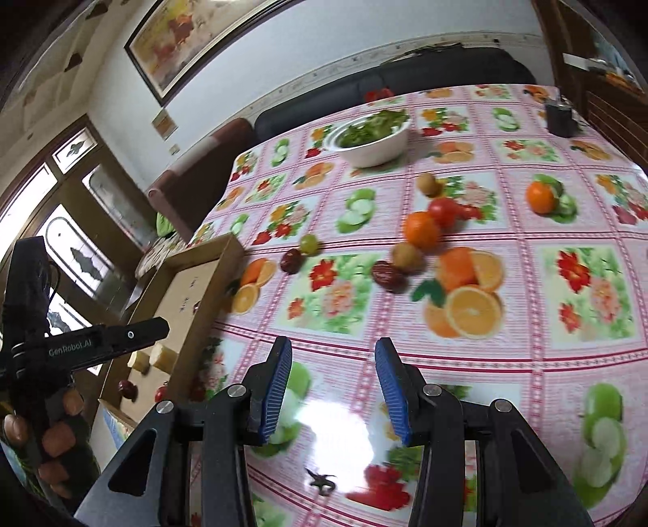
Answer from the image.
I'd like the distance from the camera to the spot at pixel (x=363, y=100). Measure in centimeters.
114.6

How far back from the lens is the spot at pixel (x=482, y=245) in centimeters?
19.5

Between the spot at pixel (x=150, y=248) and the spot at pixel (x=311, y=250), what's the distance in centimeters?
294.7

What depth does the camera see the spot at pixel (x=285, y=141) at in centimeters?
53.3

